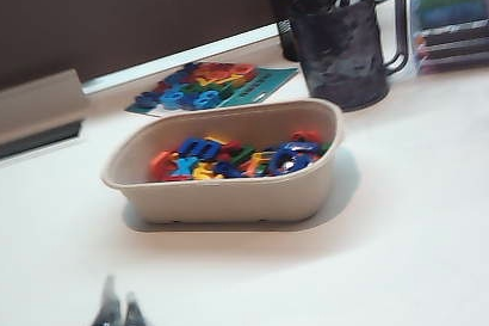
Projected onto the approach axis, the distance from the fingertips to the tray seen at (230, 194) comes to 221 millimetres.
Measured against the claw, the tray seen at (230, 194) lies right.
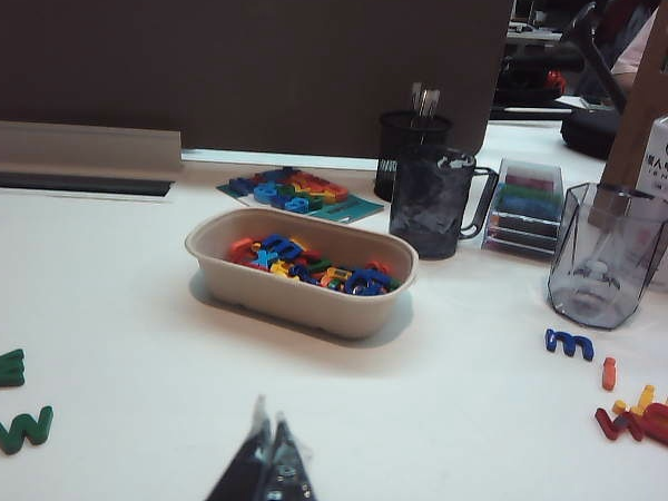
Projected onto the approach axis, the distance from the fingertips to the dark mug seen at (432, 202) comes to 370 millimetres.
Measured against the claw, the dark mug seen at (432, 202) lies right.
